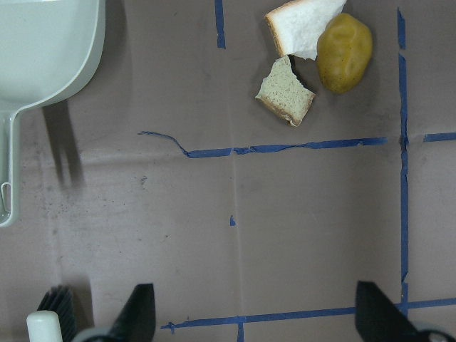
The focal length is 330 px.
Query: Which direction along each gripper axis, and how far, to get the fingertips on the white dustpan at pixel (x=51, y=39)?
Result: 241 millimeters left, 196 millimeters up, 286 millimeters forward
